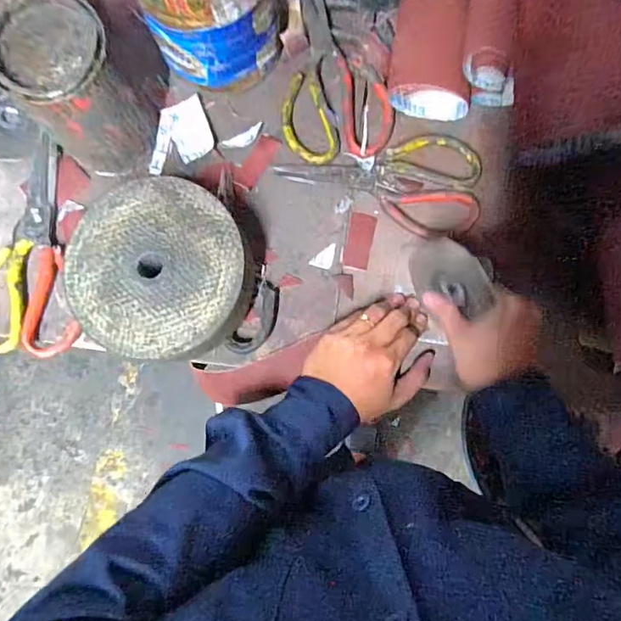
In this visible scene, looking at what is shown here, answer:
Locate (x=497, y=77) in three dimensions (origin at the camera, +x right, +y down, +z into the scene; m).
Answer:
(0.184, -0.225, 0.473)

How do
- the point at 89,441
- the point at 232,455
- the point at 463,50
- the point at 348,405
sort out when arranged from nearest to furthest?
1. the point at 232,455
2. the point at 348,405
3. the point at 463,50
4. the point at 89,441

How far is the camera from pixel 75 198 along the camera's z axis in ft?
1.688

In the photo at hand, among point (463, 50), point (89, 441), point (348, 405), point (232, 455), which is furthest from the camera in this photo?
point (89, 441)

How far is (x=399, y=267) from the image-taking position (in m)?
0.491

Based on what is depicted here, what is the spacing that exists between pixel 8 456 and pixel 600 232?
157.4 centimetres

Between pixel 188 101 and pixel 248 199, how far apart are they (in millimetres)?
120

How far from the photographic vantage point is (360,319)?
44.0 cm

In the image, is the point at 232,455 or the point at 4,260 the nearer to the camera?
the point at 232,455

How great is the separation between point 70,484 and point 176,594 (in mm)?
1272

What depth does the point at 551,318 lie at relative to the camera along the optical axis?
18.63 inches

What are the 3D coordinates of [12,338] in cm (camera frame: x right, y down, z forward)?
(-28.7, 3.0, 47.9)

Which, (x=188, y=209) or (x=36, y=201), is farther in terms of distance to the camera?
(x=36, y=201)

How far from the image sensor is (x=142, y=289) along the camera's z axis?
1.455 ft

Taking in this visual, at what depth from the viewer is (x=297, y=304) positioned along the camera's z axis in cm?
48.5

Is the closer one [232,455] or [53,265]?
[232,455]

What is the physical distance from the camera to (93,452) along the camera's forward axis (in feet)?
4.553

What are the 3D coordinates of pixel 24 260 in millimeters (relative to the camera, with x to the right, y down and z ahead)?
(-279, -47, 492)

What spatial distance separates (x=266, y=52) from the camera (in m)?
0.502

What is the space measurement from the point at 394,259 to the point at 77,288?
0.305 meters

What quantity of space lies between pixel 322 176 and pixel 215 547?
0.360 metres

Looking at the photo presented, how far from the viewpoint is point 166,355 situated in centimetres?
42.7

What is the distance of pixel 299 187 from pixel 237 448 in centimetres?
27.1
